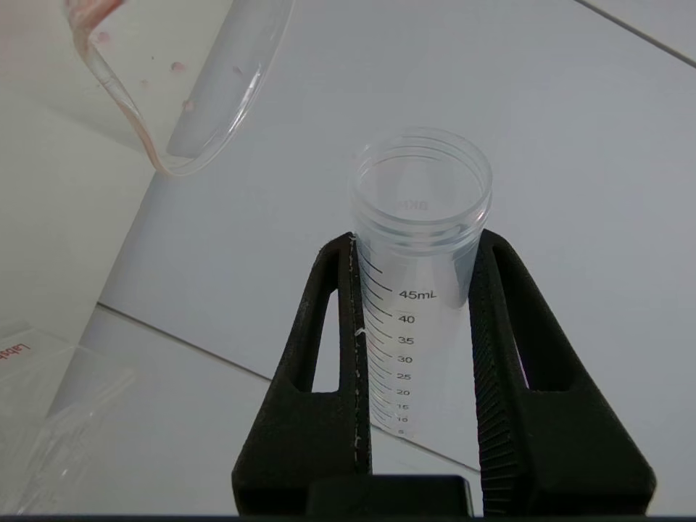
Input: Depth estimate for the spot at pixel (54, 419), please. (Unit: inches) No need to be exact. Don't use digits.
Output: Sixteen inches.
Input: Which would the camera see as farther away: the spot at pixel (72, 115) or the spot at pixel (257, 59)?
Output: The spot at pixel (257, 59).
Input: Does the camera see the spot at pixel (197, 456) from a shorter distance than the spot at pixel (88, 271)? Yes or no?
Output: No.
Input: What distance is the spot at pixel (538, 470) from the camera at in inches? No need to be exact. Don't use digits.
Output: Three inches.
